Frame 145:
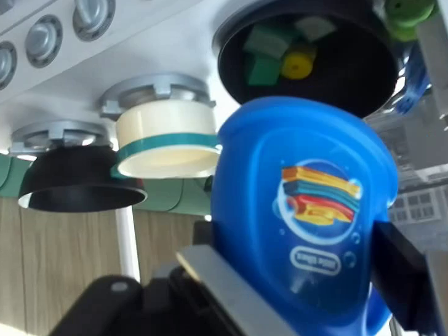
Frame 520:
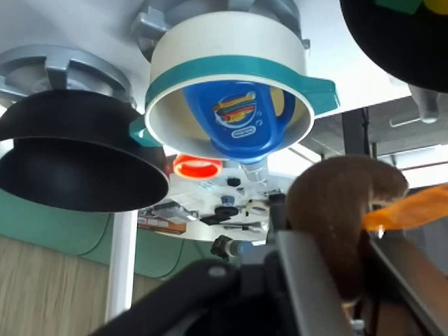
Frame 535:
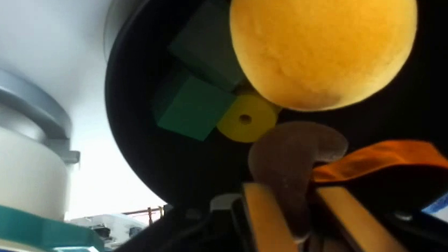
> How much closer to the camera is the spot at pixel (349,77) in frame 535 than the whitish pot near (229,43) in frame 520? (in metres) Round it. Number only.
0.19
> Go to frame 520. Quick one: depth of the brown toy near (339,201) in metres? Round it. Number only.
0.14
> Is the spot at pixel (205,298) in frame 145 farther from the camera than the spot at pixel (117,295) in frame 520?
nope
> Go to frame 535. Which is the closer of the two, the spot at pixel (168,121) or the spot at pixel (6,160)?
spot at pixel (6,160)
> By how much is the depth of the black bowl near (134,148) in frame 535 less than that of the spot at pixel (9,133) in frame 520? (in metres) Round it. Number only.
0.17
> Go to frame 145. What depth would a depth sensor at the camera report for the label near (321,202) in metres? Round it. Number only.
0.15
